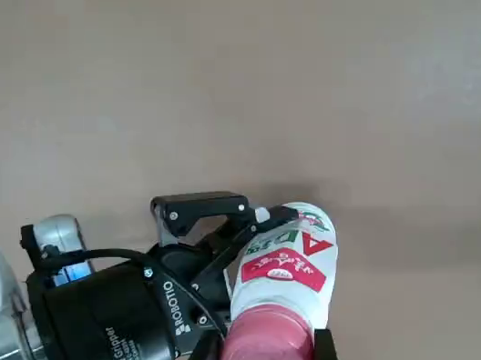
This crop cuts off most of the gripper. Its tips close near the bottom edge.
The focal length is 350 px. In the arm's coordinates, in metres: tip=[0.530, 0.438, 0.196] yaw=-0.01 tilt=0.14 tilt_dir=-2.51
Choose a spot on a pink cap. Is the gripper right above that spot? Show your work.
Pink cap: pixel (268, 349)
Going straight down, the gripper lands at: (269, 343)
Gap right in the picture ≈ 0.002 m
Gap up in the picture ≈ 0.004 m
Picture right, in the arm's axes = (cos(yaw), sin(yaw)) = (cos(-0.01), sin(-0.01)) = (1.000, -0.010)
Picture up, in the arm's axes = (-sin(yaw), cos(yaw)) = (0.010, 1.000)
Move = gap right × picture right + gap up × picture up = 0.002 × (1.000, -0.010) + 0.004 × (0.010, 1.000) = (0.002, 0.004) m
New position = tip + move = (0.530, 0.438) + (0.002, 0.004) = (0.532, 0.442) m
Length of the move = √(0.002² + 0.004²) = 0.004 m
Lined up (within 0.02 m)? 0.004 < 0.02, so yes
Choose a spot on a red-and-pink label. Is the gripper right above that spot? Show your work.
Red-and-pink label: pixel (284, 264)
Going straight down, the gripper lands at: (269, 343)
Gap right in the picture ≈ 0.002 m
Gap up in the picture ≈ 0.023 m
Picture right, in the arm's axes = (cos(yaw), sin(yaw)) = (cos(-0.01), sin(-0.01)) = (1.000, -0.010)
Picture up, in the arm's axes = (-sin(yaw), cos(yaw)) = (0.010, 1.000)
Move = gap right × picture right + gap up × picture up = 0.002 × (1.000, -0.010) + 0.023 × (0.010, 1.000) = (0.002, 0.023) m
New position = tip + move = (0.530, 0.438) + (0.002, 0.023) = (0.532, 0.461) m
Length of the move = √(0.002² + 0.023²) = 0.023 m
Lined up (within 0.02 m)? 0.023 ≥ 0.02, so no
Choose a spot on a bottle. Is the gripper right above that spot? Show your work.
Bottle: pixel (284, 284)
Going straight down, the gripper lands at: (269, 343)
Gap right in the picture ≈ 0.004 m
Gap up in the picture ≈ 0.018 m
Picture right, in the arm's axes = (cos(yaw), sin(yaw)) = (cos(-0.01), sin(-0.01)) = (1.000, -0.010)
Picture up, in the arm's axes = (-sin(yaw), cos(yaw)) = (0.010, 1.000)
Move = gap right × picture right + gap up × picture up = 0.004 × (1.000, -0.010) + 0.018 × (0.010, 1.000) = (0.004, 0.018) m
New position = tip + move = (0.530, 0.438) + (0.004, 0.018) = (0.534, 0.456) m
Length of the move = √(0.004² + 0.018²) = 0.018 m
Lined up (within 0.02 m)? 0.018 < 0.02, so yes
